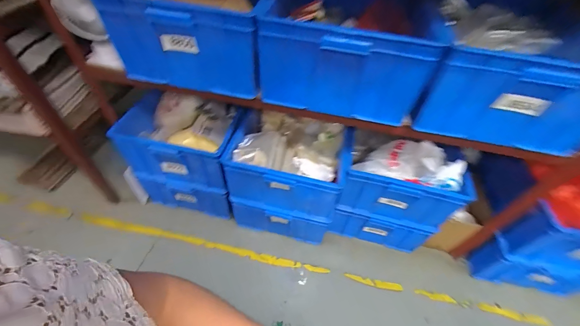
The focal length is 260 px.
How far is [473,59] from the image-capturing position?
1.769 ft

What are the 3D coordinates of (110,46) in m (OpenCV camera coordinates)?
(-0.543, -0.353, 0.792)

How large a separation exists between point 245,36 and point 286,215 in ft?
2.127

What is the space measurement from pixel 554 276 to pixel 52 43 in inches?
80.32

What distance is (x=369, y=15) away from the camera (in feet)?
2.754

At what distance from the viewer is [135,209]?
1.249 meters

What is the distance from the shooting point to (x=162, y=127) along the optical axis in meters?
1.161

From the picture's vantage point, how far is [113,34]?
721 millimetres

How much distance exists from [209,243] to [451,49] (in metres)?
1.086

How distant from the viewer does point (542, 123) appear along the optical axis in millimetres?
624

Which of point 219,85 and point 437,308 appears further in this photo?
point 437,308

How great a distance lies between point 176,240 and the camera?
1.134 metres

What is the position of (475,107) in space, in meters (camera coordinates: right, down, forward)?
(0.445, -0.134, 0.629)

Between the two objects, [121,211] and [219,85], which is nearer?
[219,85]

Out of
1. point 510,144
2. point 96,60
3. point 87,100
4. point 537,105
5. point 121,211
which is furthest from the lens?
point 121,211

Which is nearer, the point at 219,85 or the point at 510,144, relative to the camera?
the point at 510,144

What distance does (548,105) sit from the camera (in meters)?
0.586

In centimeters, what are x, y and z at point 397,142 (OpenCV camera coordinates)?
(39.0, -7.4, 95.1)

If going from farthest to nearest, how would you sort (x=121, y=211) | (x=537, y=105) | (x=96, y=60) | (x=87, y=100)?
(x=121, y=211) → (x=87, y=100) → (x=96, y=60) → (x=537, y=105)

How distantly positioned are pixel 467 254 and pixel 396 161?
558mm

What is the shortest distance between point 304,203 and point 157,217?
74.2 centimetres

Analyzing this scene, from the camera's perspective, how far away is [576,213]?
768 millimetres

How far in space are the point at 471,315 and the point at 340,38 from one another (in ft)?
3.683
